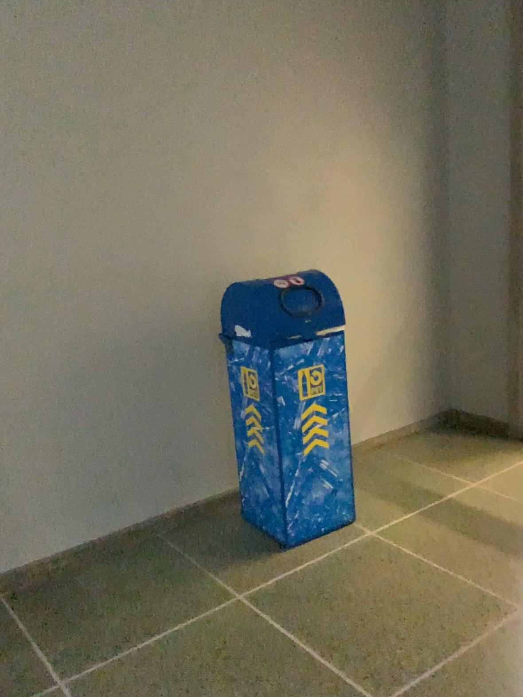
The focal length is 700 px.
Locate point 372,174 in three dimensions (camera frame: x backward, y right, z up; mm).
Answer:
(-3584, 566, 887)

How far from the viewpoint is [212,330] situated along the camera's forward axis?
314 cm

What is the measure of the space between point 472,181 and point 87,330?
7.24 feet

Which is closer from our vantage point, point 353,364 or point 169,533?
point 169,533

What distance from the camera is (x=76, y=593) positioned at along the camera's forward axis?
268cm

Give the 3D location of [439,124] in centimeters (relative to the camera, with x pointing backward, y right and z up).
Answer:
(-382, 96, 122)

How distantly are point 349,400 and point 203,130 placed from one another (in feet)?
5.16

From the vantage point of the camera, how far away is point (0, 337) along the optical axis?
2.63 meters

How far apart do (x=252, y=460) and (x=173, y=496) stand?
20.1 inches

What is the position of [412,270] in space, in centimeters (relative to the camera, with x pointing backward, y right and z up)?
(-388, 83, 43)

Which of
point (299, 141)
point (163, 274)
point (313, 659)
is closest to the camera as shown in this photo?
point (313, 659)

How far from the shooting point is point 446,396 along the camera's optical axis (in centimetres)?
415

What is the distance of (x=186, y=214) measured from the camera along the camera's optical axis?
301 centimetres

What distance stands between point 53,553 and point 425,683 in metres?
1.57

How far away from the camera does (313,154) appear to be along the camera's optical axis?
335 centimetres

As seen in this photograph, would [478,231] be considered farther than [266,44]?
Yes

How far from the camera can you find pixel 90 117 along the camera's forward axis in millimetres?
2703

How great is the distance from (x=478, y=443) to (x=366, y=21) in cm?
226

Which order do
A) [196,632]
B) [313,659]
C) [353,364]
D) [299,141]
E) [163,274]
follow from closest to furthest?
[313,659] < [196,632] < [163,274] < [299,141] < [353,364]

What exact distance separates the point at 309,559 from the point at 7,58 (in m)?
2.18

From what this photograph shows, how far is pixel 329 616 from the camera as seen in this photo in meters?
2.41

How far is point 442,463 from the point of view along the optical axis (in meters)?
3.61

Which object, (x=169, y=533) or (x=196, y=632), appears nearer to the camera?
(x=196, y=632)
